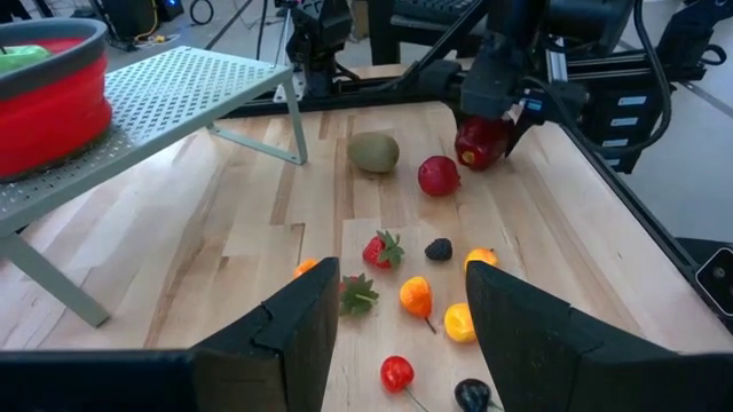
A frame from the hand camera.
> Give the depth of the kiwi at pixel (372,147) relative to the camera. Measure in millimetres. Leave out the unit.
468
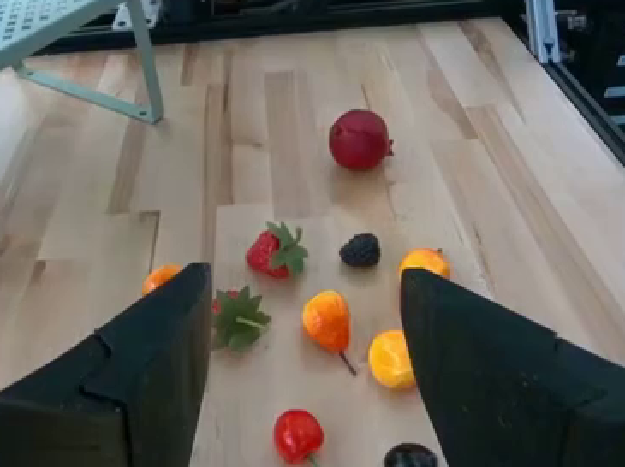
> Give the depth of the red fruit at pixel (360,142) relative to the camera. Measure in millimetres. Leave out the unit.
423
